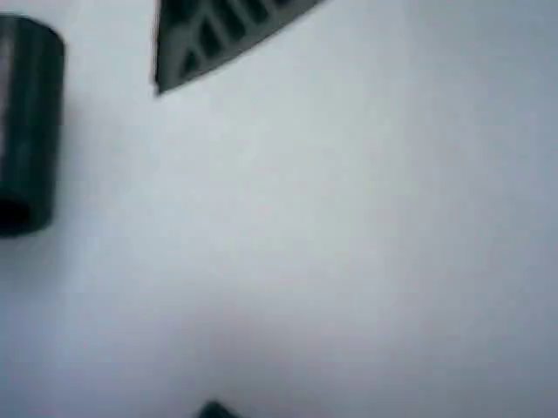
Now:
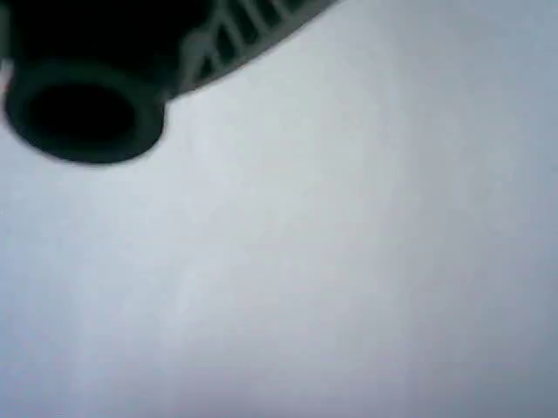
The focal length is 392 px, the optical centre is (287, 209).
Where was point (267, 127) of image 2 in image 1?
[309, 146]
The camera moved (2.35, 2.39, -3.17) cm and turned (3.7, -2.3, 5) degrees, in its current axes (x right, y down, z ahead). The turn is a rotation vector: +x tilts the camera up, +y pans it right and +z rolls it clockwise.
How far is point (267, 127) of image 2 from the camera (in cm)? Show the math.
Same point in image 1: (309, 146)
Lens distortion: small
Corrected for the turn = (309, 146) rotated by (-3.7, 2.3, -5) degrees = (320, 169)
Disparity in x = 320 - 267 = 53 px
Pixels from centre = 320 - 287 = 33 px
Depth = (focal length * move right - pixels from centre * move ahead) / disparity = (392 * 2.35 - 33 * (-3.17)) / 53 = (921.2 - (-104.61)) / 53 = 1025.81 / 53 = 19.4 cm
